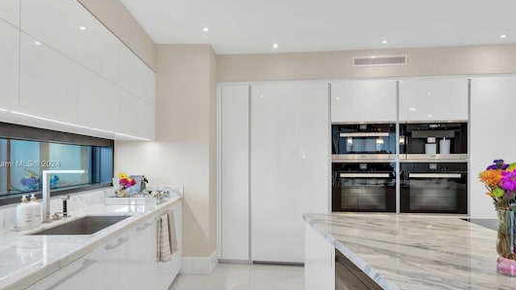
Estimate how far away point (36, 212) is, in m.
1.803
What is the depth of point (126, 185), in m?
3.146
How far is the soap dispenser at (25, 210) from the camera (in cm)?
174.5
